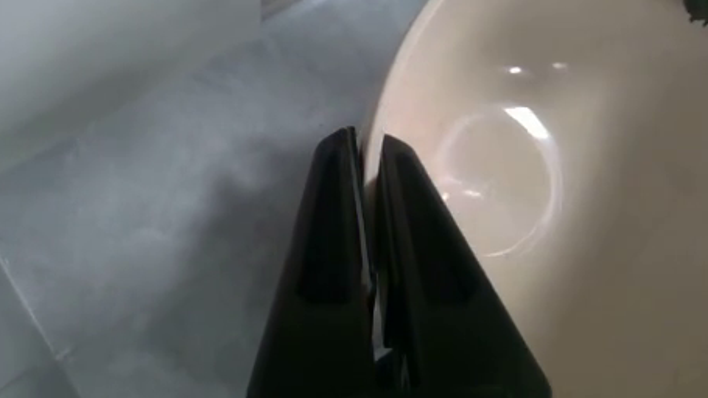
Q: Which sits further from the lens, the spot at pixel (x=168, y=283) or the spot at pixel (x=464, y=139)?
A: the spot at pixel (x=168, y=283)
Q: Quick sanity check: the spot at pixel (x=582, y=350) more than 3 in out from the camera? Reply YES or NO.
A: YES
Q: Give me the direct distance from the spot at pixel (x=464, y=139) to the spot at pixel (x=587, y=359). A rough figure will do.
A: 3 in
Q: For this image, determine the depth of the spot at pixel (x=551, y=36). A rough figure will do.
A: 6 in
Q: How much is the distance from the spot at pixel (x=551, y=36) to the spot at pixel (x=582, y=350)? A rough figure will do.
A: 4 in
